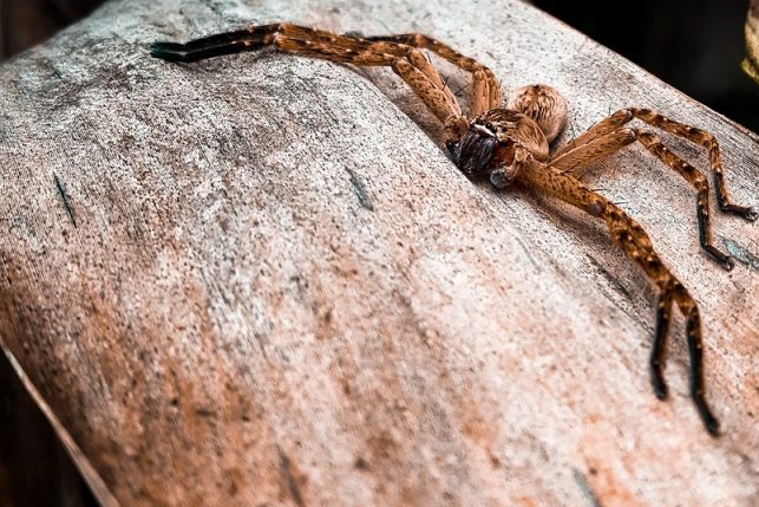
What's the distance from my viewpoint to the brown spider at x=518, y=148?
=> ~0.159 meters.
